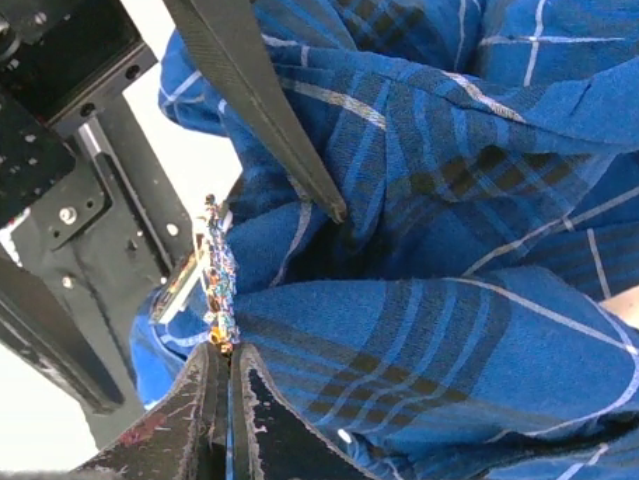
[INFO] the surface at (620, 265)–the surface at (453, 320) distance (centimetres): 19.1
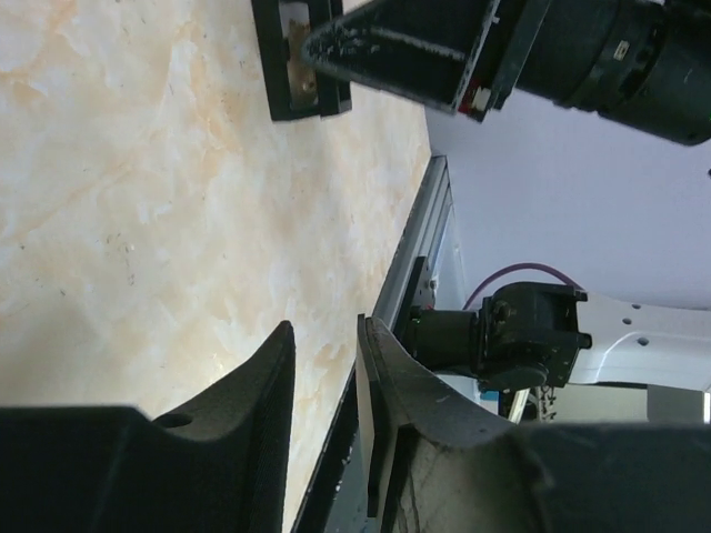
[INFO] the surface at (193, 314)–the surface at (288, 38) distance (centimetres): 14.6
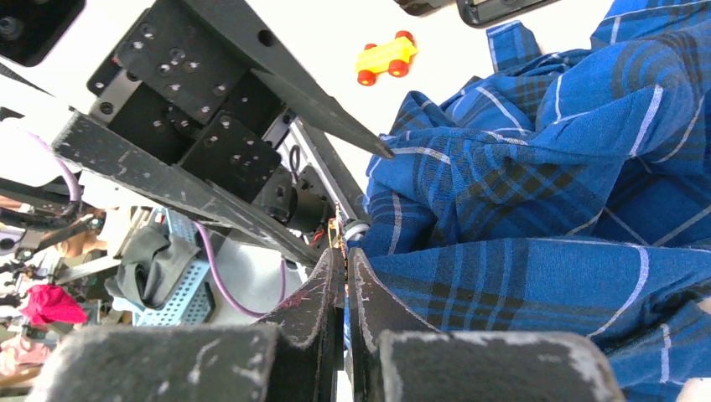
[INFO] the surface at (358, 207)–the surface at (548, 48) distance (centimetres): 30.3
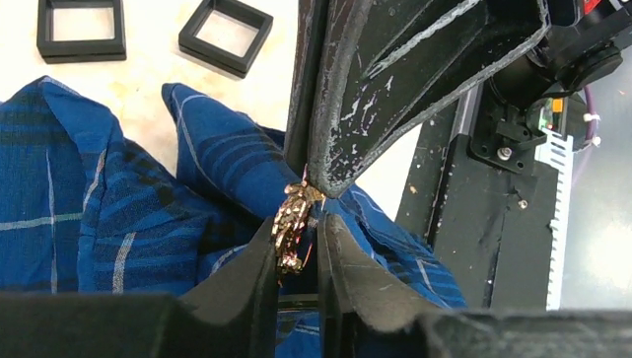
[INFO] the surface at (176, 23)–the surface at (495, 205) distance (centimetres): 35.9
